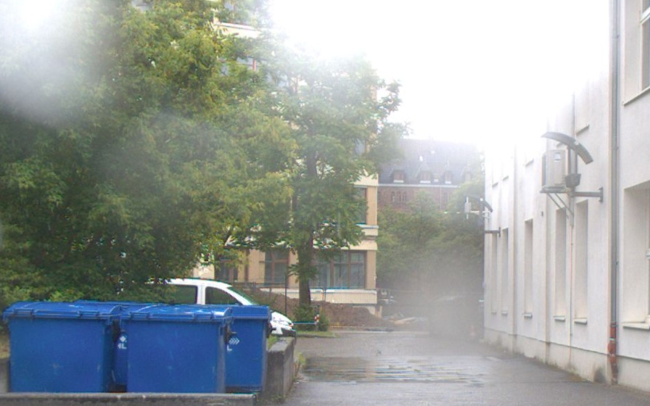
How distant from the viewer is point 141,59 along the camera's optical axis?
1901cm

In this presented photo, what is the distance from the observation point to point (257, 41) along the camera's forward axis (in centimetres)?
4973

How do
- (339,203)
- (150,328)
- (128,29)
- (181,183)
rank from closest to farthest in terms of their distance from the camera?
1. (150,328)
2. (128,29)
3. (181,183)
4. (339,203)

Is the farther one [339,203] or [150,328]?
[339,203]

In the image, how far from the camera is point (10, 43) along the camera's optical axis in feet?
57.4

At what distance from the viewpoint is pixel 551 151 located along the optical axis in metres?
26.3

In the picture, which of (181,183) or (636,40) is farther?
(636,40)

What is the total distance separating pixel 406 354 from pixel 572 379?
912cm

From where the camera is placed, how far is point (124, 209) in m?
18.0

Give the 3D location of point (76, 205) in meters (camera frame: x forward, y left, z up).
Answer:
(19.00, 3.91, -0.05)

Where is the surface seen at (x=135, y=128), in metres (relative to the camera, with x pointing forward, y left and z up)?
(18.26, 2.87, 1.06)

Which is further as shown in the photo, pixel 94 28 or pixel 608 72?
pixel 608 72

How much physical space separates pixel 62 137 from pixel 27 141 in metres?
1.14

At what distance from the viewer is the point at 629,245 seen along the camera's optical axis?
2025cm

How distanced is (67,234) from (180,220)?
1.83 meters

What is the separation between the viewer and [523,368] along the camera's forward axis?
24670 millimetres

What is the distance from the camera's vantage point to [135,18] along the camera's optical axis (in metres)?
18.1

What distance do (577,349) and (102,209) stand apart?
10.4 m

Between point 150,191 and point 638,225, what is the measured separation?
842 cm

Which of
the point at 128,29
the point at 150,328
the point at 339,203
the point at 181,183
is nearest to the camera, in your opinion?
the point at 150,328

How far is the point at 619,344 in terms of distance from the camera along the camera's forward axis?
20549mm

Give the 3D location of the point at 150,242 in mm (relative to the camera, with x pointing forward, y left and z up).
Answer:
(18755, 2732, -607)

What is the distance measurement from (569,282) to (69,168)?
10.5 meters
